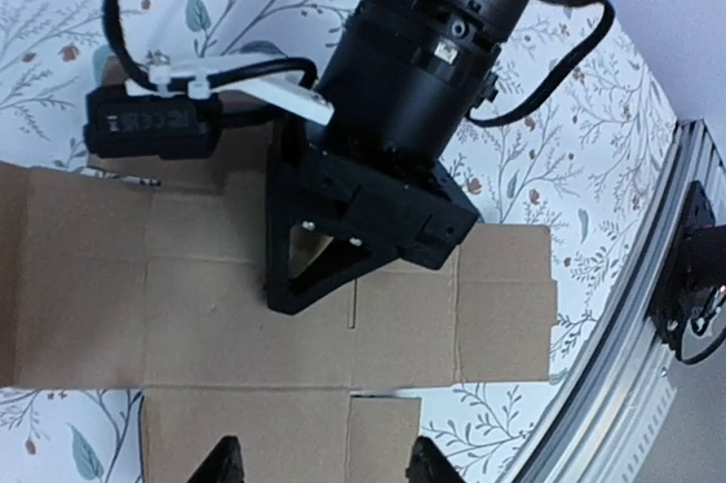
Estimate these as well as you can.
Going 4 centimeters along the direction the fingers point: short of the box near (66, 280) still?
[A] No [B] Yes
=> [B] Yes
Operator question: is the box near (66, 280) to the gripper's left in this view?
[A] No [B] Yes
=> [B] Yes
